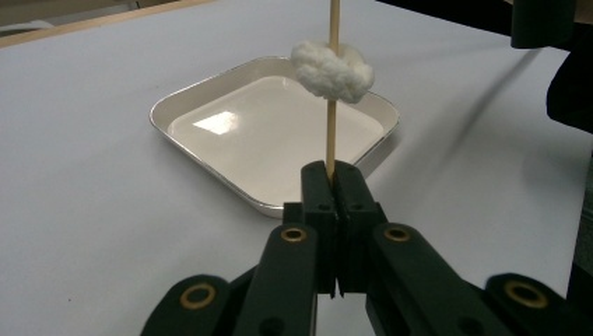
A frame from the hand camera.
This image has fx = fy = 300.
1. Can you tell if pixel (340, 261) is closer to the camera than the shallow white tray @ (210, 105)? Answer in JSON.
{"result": true}
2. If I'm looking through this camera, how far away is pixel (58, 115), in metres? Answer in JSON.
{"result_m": 0.242}
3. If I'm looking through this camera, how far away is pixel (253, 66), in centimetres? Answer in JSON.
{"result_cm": 28.8}
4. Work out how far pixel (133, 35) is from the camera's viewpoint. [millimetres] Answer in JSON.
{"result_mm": 361}
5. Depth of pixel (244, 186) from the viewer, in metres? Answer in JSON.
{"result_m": 0.196}
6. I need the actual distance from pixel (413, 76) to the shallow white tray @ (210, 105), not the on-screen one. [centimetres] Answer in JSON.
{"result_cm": 21.6}
